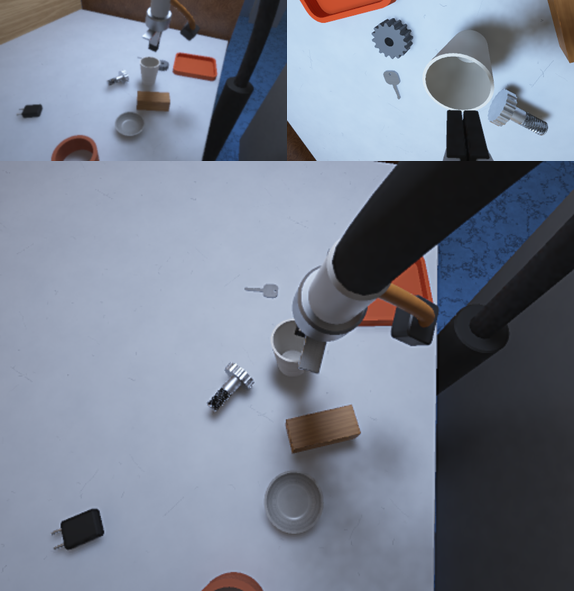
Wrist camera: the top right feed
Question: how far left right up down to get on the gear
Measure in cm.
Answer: left by 7.3, up by 2.6

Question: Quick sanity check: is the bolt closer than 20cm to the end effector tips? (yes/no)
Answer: yes

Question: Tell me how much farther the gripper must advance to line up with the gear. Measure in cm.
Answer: 13.8

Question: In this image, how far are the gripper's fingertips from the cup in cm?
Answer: 12.0

